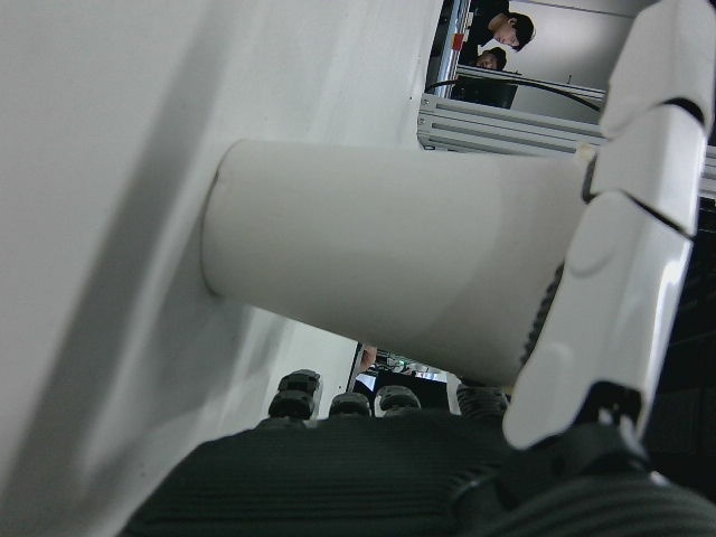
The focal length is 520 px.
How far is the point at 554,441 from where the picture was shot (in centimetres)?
7.6

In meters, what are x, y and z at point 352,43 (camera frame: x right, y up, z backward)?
(-0.004, 0.128, -0.290)

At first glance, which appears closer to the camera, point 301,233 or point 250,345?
point 301,233

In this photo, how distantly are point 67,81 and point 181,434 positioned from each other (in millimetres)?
120

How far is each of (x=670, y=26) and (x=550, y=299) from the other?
54mm

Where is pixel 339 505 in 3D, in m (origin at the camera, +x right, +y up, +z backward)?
(-0.003, -0.037, -0.082)

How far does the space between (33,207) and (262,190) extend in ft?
0.221

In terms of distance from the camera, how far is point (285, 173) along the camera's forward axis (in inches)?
5.96

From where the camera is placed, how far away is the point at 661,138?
82 mm

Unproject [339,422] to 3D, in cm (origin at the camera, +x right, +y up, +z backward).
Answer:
(-0.4, -3.0, -10.5)

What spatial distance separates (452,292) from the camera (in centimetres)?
13.0

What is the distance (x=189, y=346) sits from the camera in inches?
6.51

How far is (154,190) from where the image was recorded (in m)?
0.128

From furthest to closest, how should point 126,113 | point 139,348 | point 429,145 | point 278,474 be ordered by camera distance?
point 429,145
point 139,348
point 126,113
point 278,474

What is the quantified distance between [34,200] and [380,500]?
79mm

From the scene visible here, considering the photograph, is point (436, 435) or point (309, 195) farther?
point (309, 195)

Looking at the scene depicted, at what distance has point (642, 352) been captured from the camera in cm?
7.5

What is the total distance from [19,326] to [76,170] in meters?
0.031

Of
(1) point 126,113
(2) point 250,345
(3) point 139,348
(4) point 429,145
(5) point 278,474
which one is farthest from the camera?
(4) point 429,145

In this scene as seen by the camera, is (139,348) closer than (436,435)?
No

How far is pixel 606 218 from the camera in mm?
81

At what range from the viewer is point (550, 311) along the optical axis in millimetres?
86

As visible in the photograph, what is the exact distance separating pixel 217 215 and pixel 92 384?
0.192 feet
